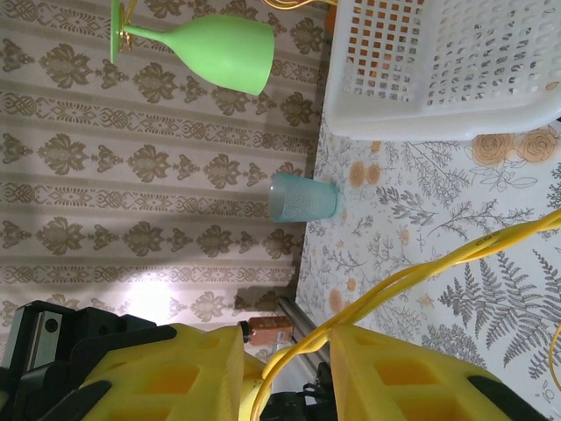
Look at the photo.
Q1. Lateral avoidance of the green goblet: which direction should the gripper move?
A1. right

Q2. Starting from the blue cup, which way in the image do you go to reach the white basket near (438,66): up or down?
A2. up

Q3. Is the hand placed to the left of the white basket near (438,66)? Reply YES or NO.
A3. YES

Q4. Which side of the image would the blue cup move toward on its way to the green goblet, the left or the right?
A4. left

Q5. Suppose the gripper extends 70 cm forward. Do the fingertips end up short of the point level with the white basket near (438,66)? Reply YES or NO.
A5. NO

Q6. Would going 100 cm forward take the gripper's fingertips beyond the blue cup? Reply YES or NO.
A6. YES

